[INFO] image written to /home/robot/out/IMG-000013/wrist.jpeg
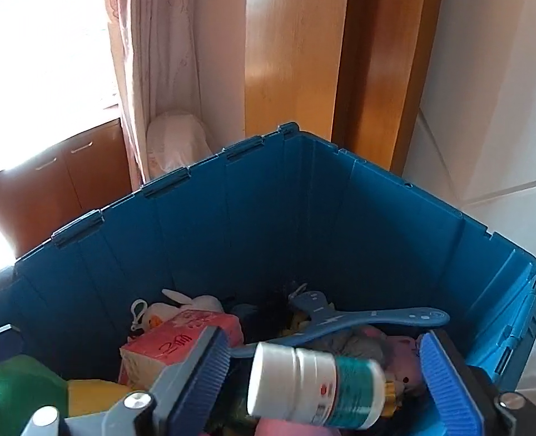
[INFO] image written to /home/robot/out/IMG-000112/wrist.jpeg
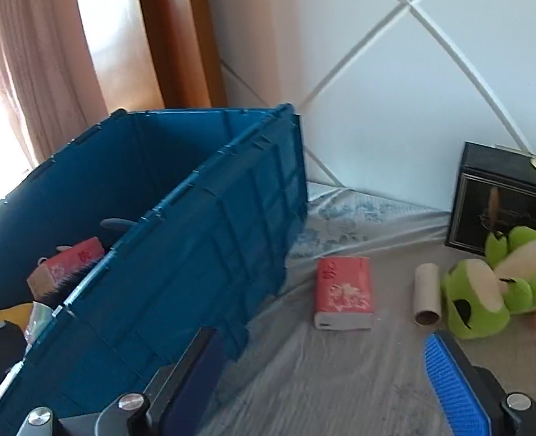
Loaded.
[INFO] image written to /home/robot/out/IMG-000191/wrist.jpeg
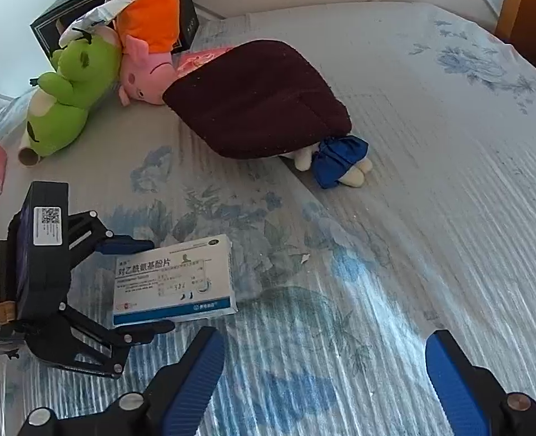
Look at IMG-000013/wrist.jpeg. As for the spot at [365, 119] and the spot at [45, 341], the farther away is the spot at [365, 119].
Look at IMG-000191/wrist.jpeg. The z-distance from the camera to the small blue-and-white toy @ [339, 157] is 32.2 cm.
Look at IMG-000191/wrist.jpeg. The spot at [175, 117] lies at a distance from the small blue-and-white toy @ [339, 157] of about 25.3 cm.
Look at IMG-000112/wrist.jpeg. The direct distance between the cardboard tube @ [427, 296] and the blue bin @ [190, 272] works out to 36.4 cm.
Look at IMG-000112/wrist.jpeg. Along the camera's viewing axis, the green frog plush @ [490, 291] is 39.9 cm out.
